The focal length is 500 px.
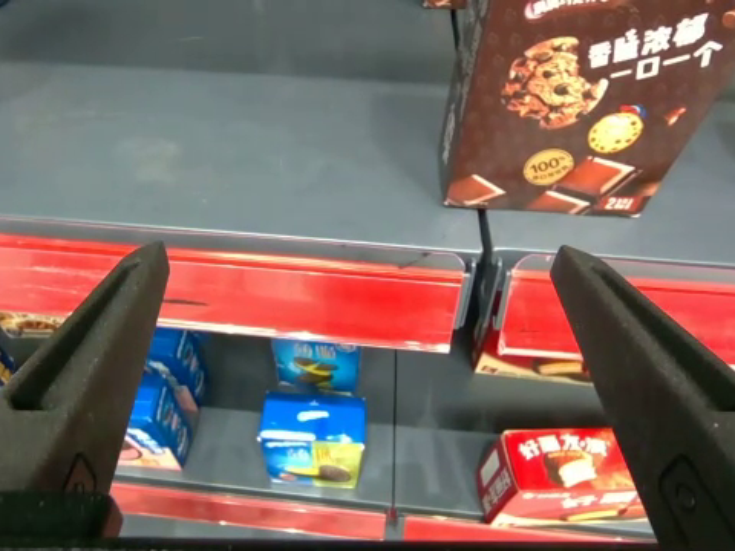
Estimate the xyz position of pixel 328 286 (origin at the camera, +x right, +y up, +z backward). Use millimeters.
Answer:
(-18, -5, -223)

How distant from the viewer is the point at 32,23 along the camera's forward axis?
1.133 ft

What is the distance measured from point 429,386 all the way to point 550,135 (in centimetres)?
46.4

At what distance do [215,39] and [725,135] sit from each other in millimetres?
318

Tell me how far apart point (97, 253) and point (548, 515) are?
484mm

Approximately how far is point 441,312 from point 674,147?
0.116 metres

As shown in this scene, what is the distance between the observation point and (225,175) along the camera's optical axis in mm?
251

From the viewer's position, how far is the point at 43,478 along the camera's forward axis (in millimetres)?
62

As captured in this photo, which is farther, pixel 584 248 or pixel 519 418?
pixel 519 418

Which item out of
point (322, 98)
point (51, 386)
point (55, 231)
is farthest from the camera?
point (322, 98)

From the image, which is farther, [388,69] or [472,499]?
[472,499]

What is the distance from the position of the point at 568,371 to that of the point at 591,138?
1.559 feet

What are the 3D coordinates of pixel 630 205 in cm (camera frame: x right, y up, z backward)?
(11.8, 3.2, -23.6)

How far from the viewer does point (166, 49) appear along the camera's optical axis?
0.329m

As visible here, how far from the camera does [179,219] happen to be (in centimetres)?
23.0

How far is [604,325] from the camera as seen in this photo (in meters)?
0.106

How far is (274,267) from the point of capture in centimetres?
22.0

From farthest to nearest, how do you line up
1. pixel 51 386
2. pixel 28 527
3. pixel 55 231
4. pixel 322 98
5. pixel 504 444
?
pixel 504 444 > pixel 322 98 > pixel 55 231 > pixel 51 386 > pixel 28 527

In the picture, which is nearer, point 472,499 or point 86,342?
point 86,342

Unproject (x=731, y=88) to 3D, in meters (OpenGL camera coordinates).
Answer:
(0.218, 0.113, -0.317)

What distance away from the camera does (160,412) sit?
46.2cm

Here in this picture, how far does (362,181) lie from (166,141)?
111 mm

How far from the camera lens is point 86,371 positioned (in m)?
0.078
